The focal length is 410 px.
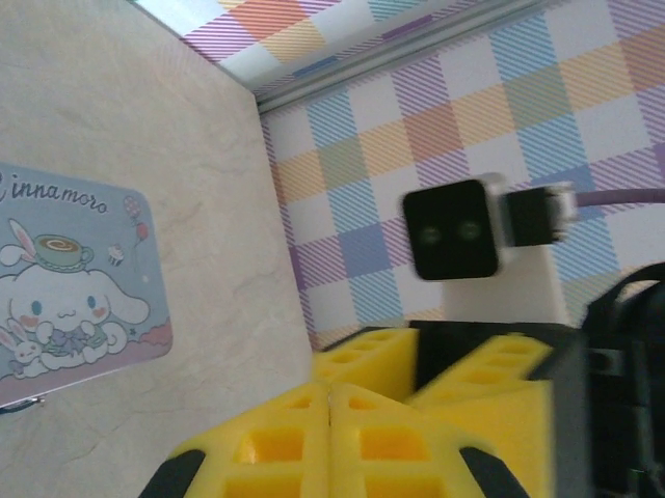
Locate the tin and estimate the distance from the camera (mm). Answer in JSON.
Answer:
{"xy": [71, 301], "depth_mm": 241}

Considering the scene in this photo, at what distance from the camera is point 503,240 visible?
160mm

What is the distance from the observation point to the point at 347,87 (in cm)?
78.7

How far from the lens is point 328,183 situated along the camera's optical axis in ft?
2.63

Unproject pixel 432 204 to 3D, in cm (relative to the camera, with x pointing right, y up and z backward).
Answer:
(4.5, 1.9, -17.3)

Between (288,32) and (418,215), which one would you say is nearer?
(418,215)

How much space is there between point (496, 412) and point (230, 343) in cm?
44.7

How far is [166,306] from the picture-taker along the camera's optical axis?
12.39 inches

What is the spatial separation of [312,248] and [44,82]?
528 millimetres

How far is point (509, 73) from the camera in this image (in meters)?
0.70

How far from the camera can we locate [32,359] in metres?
0.21

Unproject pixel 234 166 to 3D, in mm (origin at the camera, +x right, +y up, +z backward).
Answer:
(-143, 130, -631)

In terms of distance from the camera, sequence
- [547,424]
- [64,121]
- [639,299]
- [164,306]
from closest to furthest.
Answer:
[547,424] → [639,299] → [164,306] → [64,121]

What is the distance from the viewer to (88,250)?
0.858 feet

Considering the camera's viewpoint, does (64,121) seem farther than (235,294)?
No

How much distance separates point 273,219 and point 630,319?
1.908ft

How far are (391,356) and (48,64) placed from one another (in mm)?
397

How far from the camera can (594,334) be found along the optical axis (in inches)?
7.86
